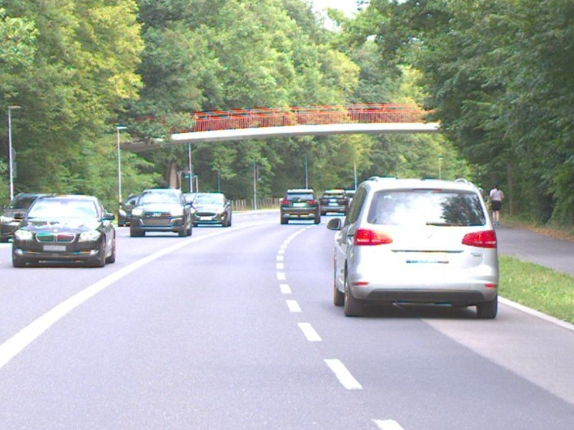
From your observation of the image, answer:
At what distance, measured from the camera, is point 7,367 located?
2136 cm

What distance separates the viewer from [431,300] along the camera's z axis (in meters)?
28.6

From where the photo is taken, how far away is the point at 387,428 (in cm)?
1597

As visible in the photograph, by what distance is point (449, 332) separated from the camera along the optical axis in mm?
26956

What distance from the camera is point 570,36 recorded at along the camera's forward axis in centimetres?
5639

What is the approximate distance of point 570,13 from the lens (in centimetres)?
5654
